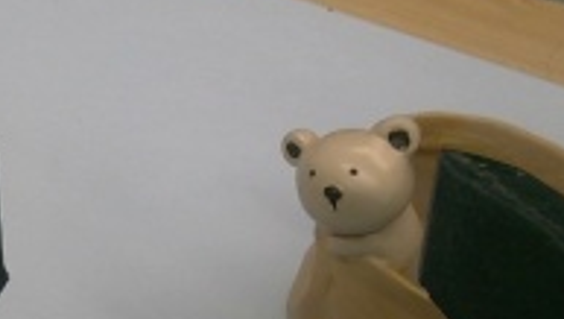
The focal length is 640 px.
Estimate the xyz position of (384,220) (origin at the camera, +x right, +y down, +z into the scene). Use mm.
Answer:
(23, 15, 159)

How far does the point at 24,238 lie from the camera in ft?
0.84

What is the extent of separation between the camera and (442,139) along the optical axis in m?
0.20

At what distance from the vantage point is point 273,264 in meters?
0.25

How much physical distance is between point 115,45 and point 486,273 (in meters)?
0.29

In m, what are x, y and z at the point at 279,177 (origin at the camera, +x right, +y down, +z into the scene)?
(-0.002, 0.008, 0.286)

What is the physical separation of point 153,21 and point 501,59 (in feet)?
0.63

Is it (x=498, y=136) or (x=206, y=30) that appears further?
(x=206, y=30)

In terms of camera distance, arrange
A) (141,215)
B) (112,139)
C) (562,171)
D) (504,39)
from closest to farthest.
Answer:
(562,171) < (141,215) < (112,139) < (504,39)

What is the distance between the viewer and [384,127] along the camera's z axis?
6.18 inches

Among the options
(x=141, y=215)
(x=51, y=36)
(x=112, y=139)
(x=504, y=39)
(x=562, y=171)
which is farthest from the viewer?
(x=504, y=39)

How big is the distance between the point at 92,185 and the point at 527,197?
22.2 centimetres

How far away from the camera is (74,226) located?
0.26 metres

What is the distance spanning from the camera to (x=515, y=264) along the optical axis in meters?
0.09

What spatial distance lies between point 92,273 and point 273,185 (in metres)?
0.09

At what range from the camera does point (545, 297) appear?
0.08 metres

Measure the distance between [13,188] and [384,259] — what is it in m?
0.18

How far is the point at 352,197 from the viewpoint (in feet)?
0.50

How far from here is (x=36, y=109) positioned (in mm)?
310

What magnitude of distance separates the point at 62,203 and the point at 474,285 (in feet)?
0.71

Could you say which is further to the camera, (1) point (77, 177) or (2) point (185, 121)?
(2) point (185, 121)

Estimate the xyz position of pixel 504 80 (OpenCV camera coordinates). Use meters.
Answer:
(0.104, -0.038, 0.331)

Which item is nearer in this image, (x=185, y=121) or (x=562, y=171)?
(x=562, y=171)
